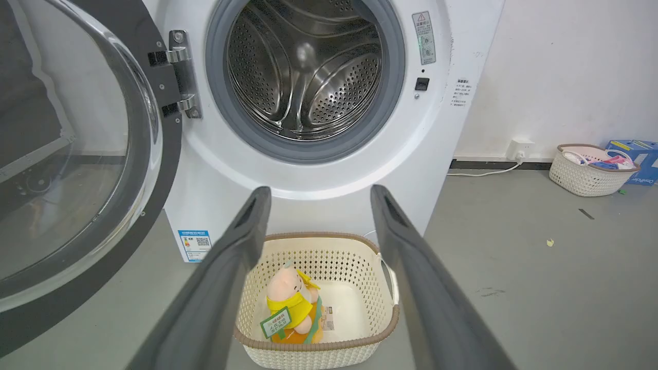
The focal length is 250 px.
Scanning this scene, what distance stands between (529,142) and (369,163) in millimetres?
1011

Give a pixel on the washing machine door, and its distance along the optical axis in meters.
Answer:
(77, 153), 0.291 meters

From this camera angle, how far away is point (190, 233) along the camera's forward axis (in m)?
0.581

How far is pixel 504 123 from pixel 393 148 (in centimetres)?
86.4

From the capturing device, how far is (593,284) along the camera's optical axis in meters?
0.655

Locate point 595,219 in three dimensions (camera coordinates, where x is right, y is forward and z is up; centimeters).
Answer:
(103.0, 89.1, -15.0)

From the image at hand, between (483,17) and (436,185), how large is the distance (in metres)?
0.315

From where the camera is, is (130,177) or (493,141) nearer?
(130,177)

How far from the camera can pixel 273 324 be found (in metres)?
0.418

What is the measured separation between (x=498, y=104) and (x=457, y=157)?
0.883 feet

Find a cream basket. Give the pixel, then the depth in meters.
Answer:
(382,309), 0.476 meters

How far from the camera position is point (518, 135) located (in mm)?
1097

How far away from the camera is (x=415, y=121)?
482mm

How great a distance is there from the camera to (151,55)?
1.135ft

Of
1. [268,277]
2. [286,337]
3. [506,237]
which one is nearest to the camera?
[286,337]

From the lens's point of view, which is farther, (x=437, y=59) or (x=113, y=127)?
(x=437, y=59)

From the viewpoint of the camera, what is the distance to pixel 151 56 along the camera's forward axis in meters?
0.346

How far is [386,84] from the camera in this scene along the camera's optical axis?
447 millimetres

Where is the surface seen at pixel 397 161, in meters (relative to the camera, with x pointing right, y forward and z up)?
(0.149, 0.513, 0.037)
